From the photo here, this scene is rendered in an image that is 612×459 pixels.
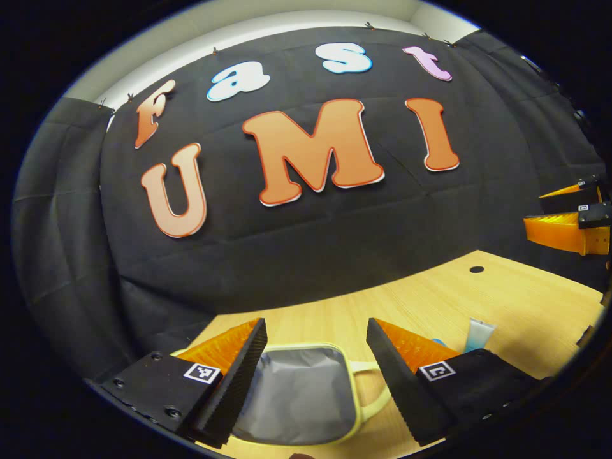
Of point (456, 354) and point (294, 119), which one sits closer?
point (456, 354)

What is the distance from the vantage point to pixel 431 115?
522 millimetres

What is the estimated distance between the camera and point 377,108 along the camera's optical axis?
0.54 metres

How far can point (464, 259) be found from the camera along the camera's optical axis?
0.64 meters

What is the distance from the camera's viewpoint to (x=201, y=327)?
0.75 meters

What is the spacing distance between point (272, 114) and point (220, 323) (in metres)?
0.87

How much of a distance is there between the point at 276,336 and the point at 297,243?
34.1 cm

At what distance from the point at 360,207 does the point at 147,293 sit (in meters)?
1.00

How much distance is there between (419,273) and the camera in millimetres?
678

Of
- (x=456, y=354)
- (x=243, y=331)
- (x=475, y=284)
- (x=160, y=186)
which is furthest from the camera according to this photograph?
(x=160, y=186)

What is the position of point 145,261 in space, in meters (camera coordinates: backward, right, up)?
(-0.671, -0.695, -0.147)

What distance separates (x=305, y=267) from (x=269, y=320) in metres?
0.26

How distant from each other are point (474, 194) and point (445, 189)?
0.16 metres

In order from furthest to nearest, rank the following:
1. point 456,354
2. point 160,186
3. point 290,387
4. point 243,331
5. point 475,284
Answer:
point 160,186
point 475,284
point 290,387
point 243,331
point 456,354

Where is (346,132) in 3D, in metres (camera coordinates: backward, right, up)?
(-0.559, 0.122, 0.344)

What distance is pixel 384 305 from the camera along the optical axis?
1.830 ft

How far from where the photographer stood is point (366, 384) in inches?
10.74

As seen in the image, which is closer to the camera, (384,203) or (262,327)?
(262,327)

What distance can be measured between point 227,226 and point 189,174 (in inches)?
9.83

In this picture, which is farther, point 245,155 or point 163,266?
point 163,266

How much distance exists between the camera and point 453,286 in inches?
19.73

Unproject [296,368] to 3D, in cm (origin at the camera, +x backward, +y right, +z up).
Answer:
(-36.5, -2.7, -35.8)

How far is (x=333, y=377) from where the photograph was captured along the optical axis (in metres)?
0.30
